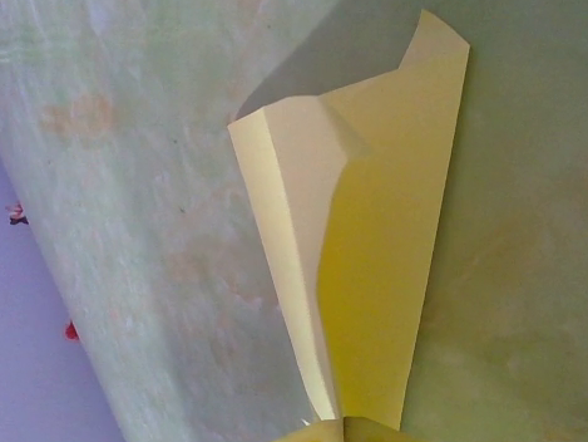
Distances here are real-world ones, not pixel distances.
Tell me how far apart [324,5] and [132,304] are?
0.895 feet

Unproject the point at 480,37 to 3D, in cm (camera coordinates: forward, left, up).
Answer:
(8.0, -3.1, 3.0)

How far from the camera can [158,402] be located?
1.234 ft

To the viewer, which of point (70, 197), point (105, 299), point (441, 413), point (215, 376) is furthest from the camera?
point (105, 299)

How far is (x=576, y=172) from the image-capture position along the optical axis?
0.240 feet

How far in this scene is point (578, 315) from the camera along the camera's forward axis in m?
0.079

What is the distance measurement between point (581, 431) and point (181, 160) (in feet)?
0.520

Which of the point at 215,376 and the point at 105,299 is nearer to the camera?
the point at 215,376

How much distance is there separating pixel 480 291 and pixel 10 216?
72.4 cm

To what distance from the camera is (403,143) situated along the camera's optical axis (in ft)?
0.286

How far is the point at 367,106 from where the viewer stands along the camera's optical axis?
87 millimetres

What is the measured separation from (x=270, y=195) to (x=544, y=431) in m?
0.079

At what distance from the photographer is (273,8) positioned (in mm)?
121

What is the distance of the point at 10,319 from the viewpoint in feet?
2.143

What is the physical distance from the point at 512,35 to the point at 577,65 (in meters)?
0.012

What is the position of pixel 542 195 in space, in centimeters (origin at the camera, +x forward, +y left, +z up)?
(7.9, -4.2, 0.4)

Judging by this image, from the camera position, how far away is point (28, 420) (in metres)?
0.630

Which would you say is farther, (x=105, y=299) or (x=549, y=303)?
(x=105, y=299)

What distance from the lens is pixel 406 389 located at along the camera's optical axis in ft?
0.407

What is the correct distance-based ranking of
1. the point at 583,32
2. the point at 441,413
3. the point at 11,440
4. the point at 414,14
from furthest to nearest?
the point at 11,440 > the point at 441,413 > the point at 414,14 > the point at 583,32

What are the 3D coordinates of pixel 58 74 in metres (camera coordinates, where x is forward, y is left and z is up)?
(0.295, 0.134, 0.083)

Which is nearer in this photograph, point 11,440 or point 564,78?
point 564,78

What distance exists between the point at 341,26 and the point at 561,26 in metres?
0.047
